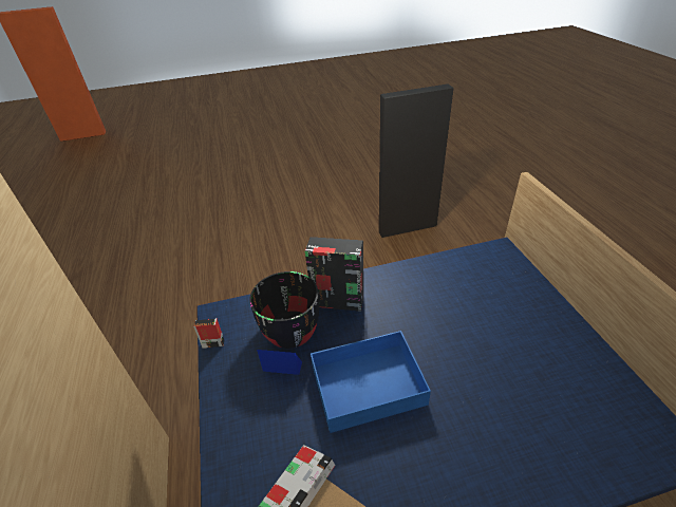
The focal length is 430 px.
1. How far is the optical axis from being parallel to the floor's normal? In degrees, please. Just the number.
50
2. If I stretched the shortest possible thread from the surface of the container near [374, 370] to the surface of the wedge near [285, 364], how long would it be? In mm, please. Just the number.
29
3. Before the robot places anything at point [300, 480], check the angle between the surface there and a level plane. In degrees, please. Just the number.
21
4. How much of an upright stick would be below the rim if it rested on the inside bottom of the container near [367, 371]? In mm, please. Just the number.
53
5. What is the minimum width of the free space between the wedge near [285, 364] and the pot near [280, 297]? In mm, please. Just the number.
32
